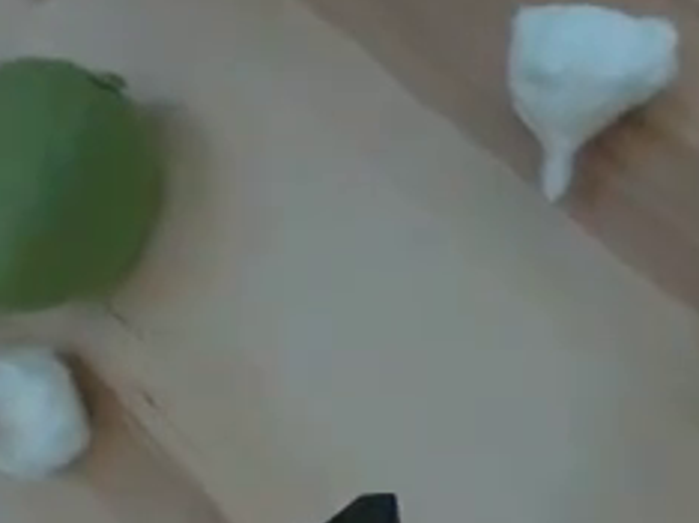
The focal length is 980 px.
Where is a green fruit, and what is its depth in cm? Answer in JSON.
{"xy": [40, 171], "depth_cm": 21.3}
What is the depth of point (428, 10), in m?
0.22
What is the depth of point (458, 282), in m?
0.22
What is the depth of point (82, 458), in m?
0.25
